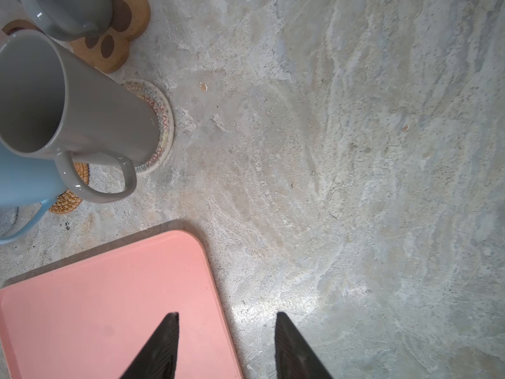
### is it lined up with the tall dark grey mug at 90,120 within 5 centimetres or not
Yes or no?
no

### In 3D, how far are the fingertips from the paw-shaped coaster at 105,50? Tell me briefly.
31.9 centimetres, roughly.

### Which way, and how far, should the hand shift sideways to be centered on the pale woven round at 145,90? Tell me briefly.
Approximately 8.7 centimetres left.

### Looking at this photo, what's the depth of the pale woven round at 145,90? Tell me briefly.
Roughly 25.3 centimetres.

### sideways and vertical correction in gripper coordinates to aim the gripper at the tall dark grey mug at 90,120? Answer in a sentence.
The sideways and vertical offset from the gripper's axis to the tall dark grey mug at 90,120 is 9.8 centimetres left and 6.8 centimetres up.

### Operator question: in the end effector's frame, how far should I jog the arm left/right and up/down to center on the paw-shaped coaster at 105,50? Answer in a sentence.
The sideways and vertical offset from the gripper's axis to the paw-shaped coaster at 105,50 is 14.0 centimetres left and 12.8 centimetres up.

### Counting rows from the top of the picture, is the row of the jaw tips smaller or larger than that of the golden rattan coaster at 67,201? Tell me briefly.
The row number is larger for the jaw tips.

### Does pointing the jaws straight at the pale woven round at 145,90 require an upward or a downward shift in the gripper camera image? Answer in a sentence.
Camera frame says up.

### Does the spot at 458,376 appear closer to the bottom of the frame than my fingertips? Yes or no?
Yes.

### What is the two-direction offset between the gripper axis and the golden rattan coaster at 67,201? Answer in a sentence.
Move the gripper 21.4 centimetres left and 4.5 centimetres down.

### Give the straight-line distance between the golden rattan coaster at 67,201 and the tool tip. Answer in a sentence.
The golden rattan coaster at 67,201 is 30.4 centimetres away.

